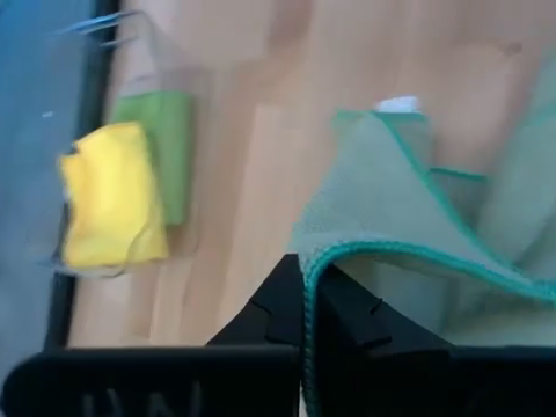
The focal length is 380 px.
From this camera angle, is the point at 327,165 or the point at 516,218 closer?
the point at 516,218

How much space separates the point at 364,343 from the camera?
0.201 feet

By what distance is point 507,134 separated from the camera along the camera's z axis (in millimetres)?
306

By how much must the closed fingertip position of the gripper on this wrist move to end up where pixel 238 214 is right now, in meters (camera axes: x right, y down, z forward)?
(-0.051, -0.013, 0.300)

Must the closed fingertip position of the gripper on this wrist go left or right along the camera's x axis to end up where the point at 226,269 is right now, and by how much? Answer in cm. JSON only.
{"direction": "left", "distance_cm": 6.4}

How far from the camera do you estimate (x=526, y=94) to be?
0.30m

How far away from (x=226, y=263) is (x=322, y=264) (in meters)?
0.33

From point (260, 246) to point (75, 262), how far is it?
0.633 ft

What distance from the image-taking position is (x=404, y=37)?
13.69 inches

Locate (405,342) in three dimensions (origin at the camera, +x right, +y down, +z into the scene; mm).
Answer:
(21, 22, 61)

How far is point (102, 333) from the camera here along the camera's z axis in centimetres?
48.3

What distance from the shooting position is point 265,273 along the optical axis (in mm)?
390

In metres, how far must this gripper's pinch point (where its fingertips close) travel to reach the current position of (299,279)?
0.02

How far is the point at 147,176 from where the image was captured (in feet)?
1.34

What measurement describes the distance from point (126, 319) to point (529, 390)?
0.50 metres

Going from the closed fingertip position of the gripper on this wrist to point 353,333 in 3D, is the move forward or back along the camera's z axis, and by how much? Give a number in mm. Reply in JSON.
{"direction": "back", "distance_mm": 45}

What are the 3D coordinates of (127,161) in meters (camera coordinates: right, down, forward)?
(-0.165, -0.052, 0.407)

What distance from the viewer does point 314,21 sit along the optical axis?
0.39m

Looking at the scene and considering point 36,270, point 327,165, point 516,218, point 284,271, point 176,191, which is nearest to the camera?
point 284,271

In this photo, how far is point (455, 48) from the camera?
1.076 feet

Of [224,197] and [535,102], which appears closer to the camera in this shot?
[535,102]

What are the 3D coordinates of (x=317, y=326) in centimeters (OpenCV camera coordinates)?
(0.9, 2.7, 8.5)

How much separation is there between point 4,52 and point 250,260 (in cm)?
270.3

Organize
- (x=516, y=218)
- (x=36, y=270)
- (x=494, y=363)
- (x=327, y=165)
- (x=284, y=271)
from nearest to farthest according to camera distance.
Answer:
(x=494, y=363), (x=284, y=271), (x=516, y=218), (x=327, y=165), (x=36, y=270)

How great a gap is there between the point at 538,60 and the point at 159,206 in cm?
37.1

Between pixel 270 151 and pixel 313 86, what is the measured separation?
0.08 metres

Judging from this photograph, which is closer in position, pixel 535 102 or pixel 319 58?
pixel 535 102
